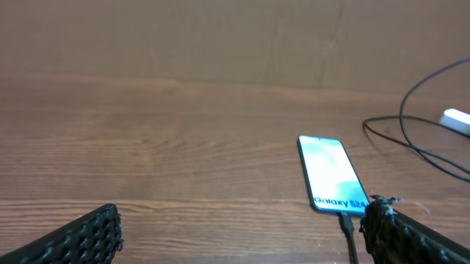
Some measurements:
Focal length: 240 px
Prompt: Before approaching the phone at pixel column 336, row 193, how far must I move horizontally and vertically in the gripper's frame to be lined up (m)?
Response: Go 0.133 m to the right and 0.136 m down.

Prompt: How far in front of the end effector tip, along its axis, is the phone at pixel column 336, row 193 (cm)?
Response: 17.4 cm along the approach axis.

